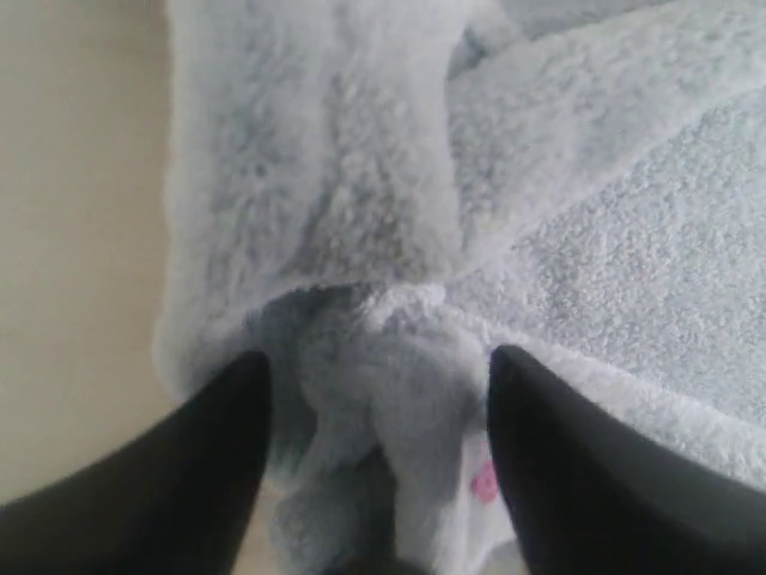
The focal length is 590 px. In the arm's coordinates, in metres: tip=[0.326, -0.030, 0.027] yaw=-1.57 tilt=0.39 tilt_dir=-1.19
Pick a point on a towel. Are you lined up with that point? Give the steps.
Towel: pixel (467, 156)
Where the gripper would land: (367, 392)
Offset right in the picture ≈ 0.032 m
Offset up in the picture ≈ 0.051 m
Picture right, in the arm's axes = (cos(yaw), sin(yaw)) = (cos(-1.57), sin(-1.57)) = (0.001, -1.000)
Picture up, in the arm's axes = (-sin(yaw), cos(yaw)) = (1.000, 0.001)
Move = offset right × picture right + offset up × picture up = 0.032 × (0.001, -1.000) + 0.051 × (1.000, 0.001) = (0.051, -0.032) m
New position = tip + move = (0.326, -0.030) + (0.051, -0.032) = (0.377, -0.062) m
Length of the move = √(0.051² + (-0.032)²) = 0.060 m
Lined up (within 0.02 m)? 0.060 ≥ 0.02, so no
